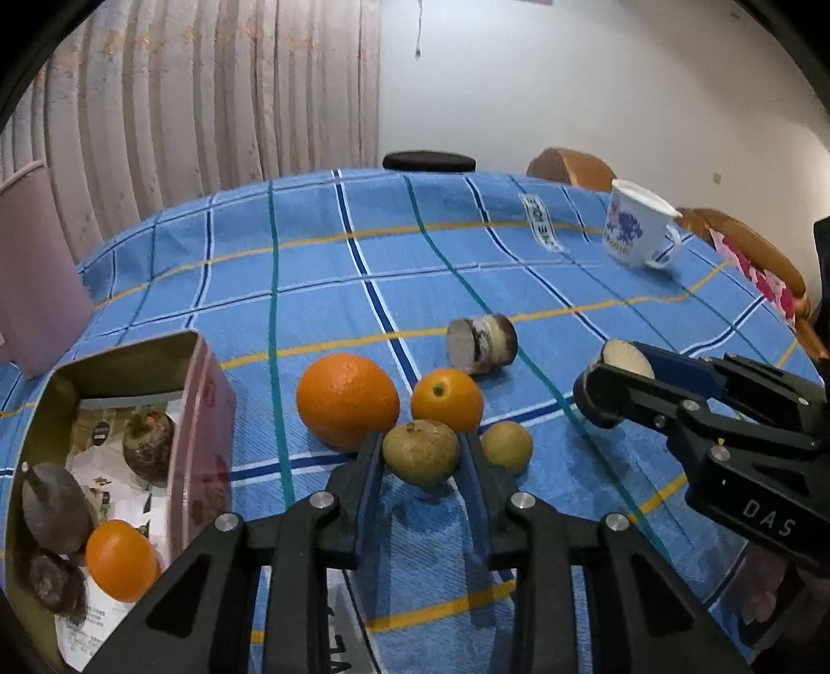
Q1. Is the brownish fruit near [422, 452] narrow enough to fit between gripper fingers that open to 1 centimeter?
A1. no

Q2. If the open tin near [205, 394] had to go to where the smaller fruit near [507, 446] is, what would the move be in the camera's left/right, up/down and forward/back directions? Give it in centimetres.
A2. right by 13.8 centimeters, down by 2.2 centimeters and forward by 0.7 centimeters

Q3. With respect to the brownish fruit near [422, 452], is the open tin near [205, 394] on the right or the left as seen in the photo?
A3. left

